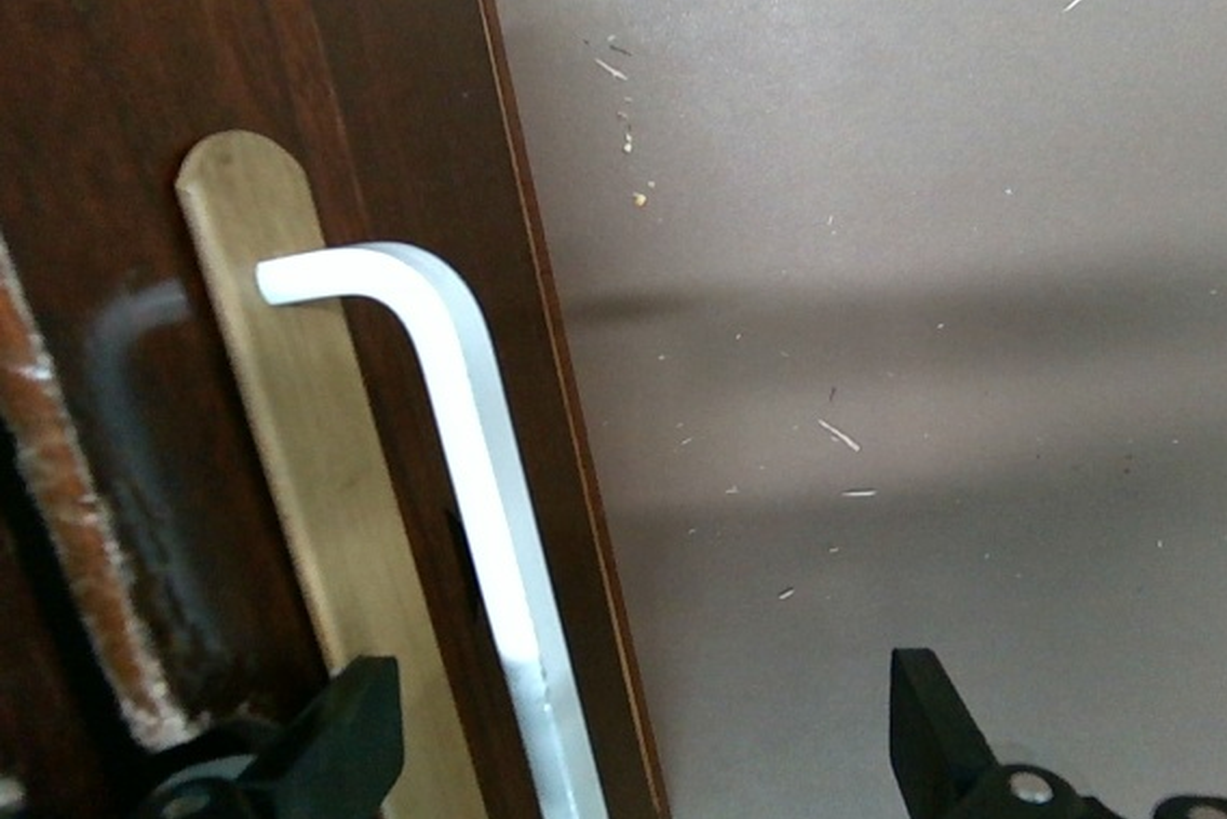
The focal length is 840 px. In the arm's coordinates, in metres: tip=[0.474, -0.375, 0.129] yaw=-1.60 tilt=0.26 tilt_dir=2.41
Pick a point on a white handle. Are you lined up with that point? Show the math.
White handle: pixel (465, 465)
Where the gripper would land: (734, 433)
Offset right in the picture ≈ -0.025 m
Offset up in the picture ≈ 0.052 m (measured parallel to the ground, though from here the point appears below the landing spot)
Picture right, in the arm's axes = (cos(yaw), sin(yaw)) = (cos(-1.60), sin(-1.60)) = (-0.029, -1.000)
Picture up, in the arm's axes = (-sin(yaw), cos(yaw)) = (1.000, -0.029)
Move = offset right × picture right + offset up × picture up = -0.025 × (-0.029, -1.000) + 0.052 × (1.000, -0.029) = (0.053, 0.023) m
Target = tip + move = (0.474, -0.375) + (0.053, 0.023) = (0.527, -0.352) m
Distance to move = √(0.053² + 0.023²) = 0.058 m
Lined up (within 0.02 m)? 0.058 ≥ 0.02, so no
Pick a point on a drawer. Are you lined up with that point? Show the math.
Drawer: pixel (413, 271)
Where the gripper would land: (734, 433)
Offset right in the picture ≈ -0.030 m
Offset up in the picture ≈ 0.084 m
Picture right, in the arm's axes = (cos(yaw), sin(yaw)) = (cos(-1.60), sin(-1.60)) = (-0.029, -1.000)
Picture up, in the arm's axes = (-sin(yaw), cos(yaw)) = (1.000, -0.029)
Move = offset right × picture right + offset up × picture up = -0.030 × (-0.029, -1.000) + 0.084 × (1.000, -0.029) = (0.085, 0.028) m
Target = tip + move = (0.474, -0.375) + (0.085, 0.028) = (0.559, -0.347) m
Distance to move = √(0.085² + 0.028²) = 0.089 m
Lined up (within 0.02 m)? 0.089 ≥ 0.02, so no
